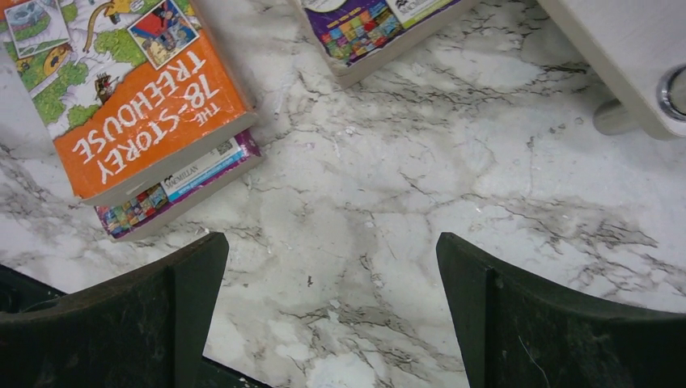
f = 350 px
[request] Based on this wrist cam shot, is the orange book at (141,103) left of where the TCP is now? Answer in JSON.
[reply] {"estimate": true}
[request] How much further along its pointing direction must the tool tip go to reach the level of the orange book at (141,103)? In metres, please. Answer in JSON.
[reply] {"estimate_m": 0.124}
